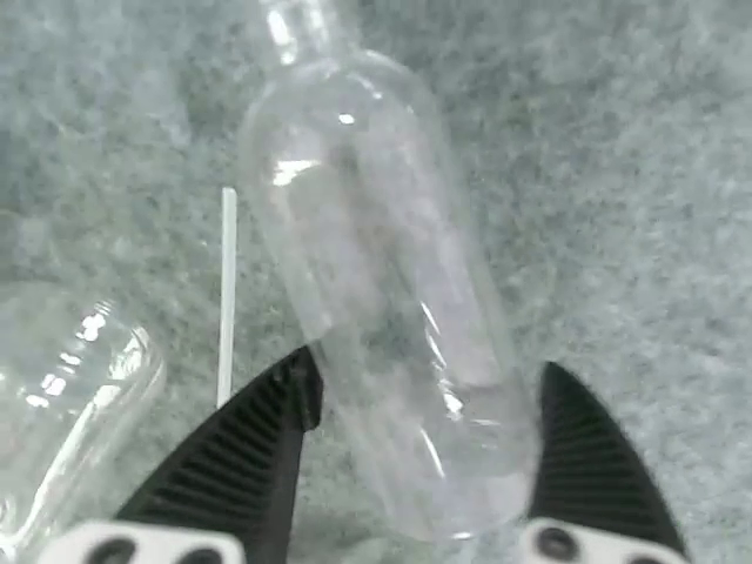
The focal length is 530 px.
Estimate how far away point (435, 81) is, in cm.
12.5
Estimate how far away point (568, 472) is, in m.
0.09
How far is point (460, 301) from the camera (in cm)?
13.1
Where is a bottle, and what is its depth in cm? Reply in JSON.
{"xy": [377, 269], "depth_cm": 12.4}
